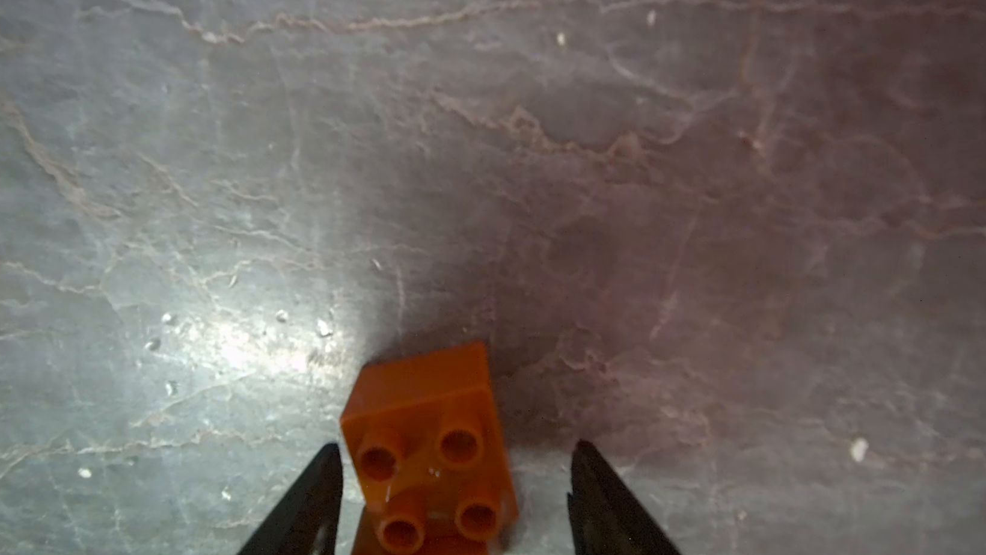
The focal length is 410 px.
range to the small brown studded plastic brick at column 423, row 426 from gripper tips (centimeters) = 2.1
